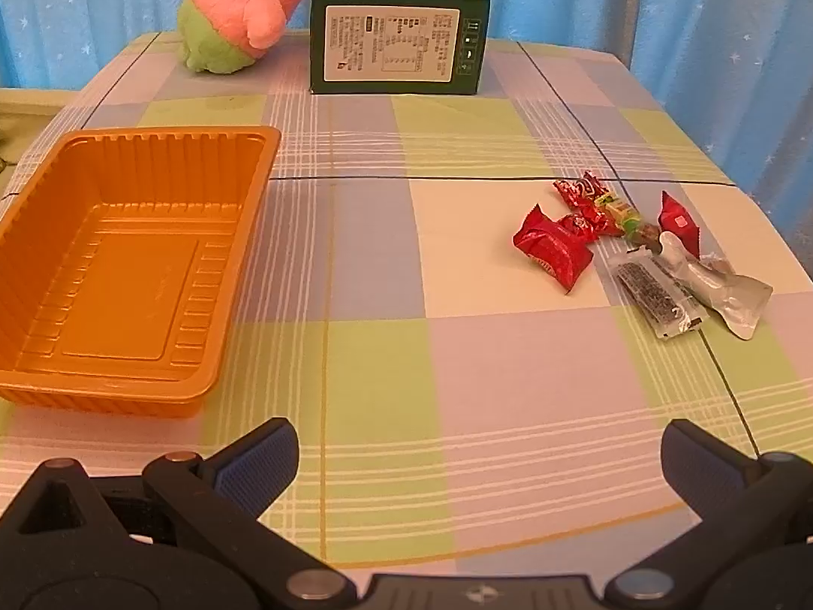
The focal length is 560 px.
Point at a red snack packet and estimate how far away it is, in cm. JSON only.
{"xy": [543, 241], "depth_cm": 44.2}
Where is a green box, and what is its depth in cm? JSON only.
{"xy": [368, 47], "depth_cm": 59.2}
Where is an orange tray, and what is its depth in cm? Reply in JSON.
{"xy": [97, 298], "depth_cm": 35.7}
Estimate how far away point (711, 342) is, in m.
0.427
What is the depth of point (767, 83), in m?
0.920
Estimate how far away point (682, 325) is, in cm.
41.4
